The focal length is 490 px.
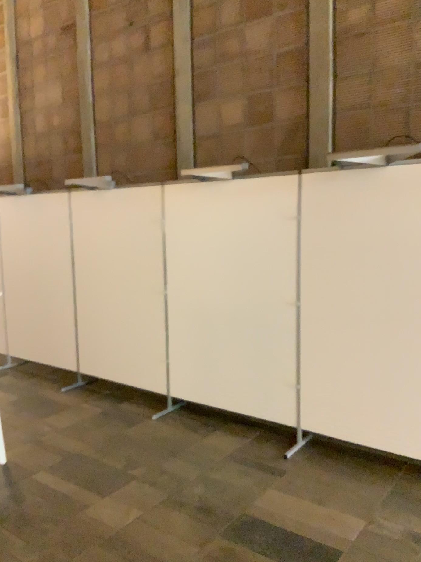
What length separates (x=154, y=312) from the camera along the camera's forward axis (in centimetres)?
426

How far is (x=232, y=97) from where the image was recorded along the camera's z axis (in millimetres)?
3844

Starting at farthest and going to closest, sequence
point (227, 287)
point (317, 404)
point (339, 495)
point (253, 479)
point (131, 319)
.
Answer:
point (131, 319), point (227, 287), point (317, 404), point (253, 479), point (339, 495)

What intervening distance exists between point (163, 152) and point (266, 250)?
147 centimetres

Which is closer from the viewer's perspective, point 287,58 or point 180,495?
point 180,495

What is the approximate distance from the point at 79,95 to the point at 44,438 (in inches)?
130

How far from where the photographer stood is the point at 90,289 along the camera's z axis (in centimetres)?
475

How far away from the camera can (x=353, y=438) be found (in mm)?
3289

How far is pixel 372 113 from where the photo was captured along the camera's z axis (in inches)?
127

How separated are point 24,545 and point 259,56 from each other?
11.4ft

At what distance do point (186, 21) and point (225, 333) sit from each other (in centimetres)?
255

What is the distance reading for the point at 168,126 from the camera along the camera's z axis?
4.28 meters

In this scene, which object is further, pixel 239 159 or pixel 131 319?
pixel 131 319

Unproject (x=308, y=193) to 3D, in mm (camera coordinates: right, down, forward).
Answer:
(658, -591, 3317)

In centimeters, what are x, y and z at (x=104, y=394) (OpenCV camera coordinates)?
(-99, 106, 460)

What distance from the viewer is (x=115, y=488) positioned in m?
3.01

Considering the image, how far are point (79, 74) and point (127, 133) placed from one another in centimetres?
96

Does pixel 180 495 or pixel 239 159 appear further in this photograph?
pixel 239 159

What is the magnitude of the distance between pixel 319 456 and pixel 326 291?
3.74ft

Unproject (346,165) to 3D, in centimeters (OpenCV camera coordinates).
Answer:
(89, -75, 322)

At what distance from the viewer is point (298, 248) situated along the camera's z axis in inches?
133

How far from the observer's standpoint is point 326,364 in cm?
336

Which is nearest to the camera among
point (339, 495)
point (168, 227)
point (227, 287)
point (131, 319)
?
point (339, 495)
